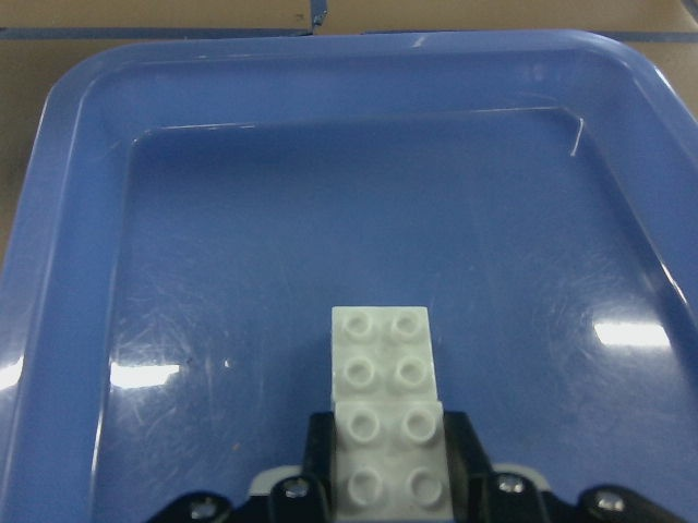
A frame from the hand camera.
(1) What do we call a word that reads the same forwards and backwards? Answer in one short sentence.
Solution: It is called a palindrome.
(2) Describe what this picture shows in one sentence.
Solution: A black gripper holds pale, studded toy bricks above a shiny blue tray.
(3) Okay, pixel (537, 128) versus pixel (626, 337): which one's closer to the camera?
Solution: Pixel (626, 337)
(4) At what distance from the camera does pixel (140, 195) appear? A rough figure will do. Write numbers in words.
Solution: Twenty-one centimetres
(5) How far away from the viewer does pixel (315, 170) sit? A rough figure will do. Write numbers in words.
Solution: Twenty-three centimetres
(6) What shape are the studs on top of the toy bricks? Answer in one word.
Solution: Round
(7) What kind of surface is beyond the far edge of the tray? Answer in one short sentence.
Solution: It is a brown surface with strips of dark tape on it.
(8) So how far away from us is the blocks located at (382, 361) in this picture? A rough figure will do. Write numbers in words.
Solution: Sixteen centimetres
